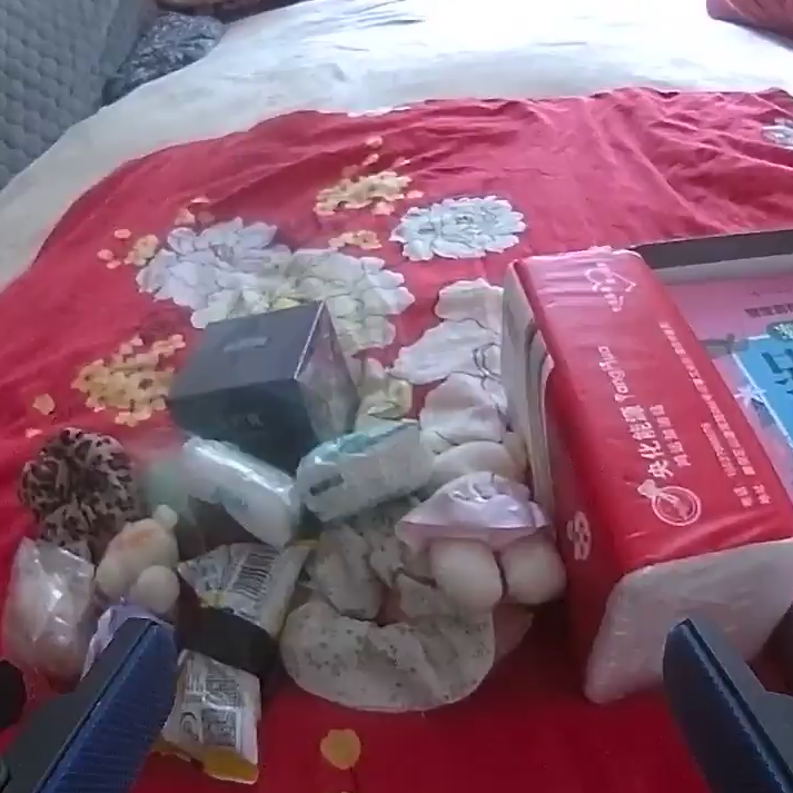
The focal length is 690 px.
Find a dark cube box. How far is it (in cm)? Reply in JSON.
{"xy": [269, 387], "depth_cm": 32.1}
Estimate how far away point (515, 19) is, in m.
1.112
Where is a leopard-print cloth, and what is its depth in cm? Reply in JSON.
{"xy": [78, 483], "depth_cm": 31.5}
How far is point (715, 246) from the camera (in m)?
0.415
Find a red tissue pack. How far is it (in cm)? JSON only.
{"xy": [664, 498], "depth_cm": 20.8}
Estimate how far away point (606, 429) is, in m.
0.233
